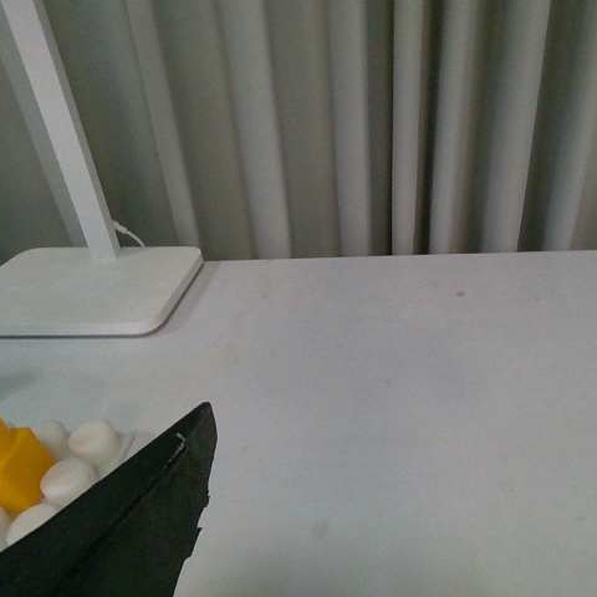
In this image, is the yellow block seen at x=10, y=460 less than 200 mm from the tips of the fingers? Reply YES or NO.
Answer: NO
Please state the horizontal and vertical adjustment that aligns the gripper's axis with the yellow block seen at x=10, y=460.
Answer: 197 mm left; 131 mm down
